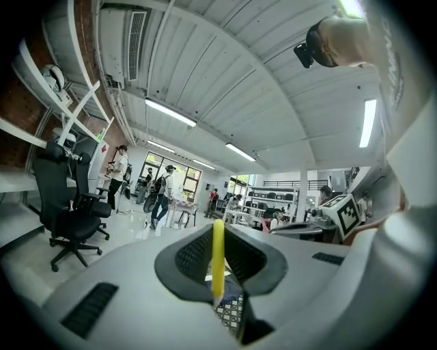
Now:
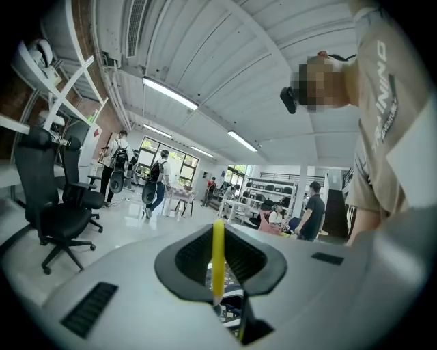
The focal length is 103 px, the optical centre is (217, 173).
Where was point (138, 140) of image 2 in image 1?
[143, 155]
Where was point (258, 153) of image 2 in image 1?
[257, 162]
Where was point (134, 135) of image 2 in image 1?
[138, 150]
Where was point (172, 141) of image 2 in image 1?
[175, 155]
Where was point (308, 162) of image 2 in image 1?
[307, 166]
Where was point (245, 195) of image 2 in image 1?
[248, 204]
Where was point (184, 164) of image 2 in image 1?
[187, 177]
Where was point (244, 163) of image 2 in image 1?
[245, 173]
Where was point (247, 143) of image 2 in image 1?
[245, 153]
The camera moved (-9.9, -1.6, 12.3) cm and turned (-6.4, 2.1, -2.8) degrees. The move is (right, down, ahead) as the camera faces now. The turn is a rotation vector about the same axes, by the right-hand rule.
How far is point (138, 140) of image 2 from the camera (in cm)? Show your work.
Same point in image 1: (143, 155)
Lens distortion: too large to triangulate
Estimated depth ≈ 424.0 cm
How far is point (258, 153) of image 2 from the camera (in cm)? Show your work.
Same point in image 1: (257, 162)
Lens distortion: small
With the camera's turn undone = (257, 162) rotated by (6.4, -2.1, 2.8) degrees = (254, 152)
Disparity in x = 254 − 258 = -4 px, too small to triangulate
Estimated depth ≈ 368.8 cm
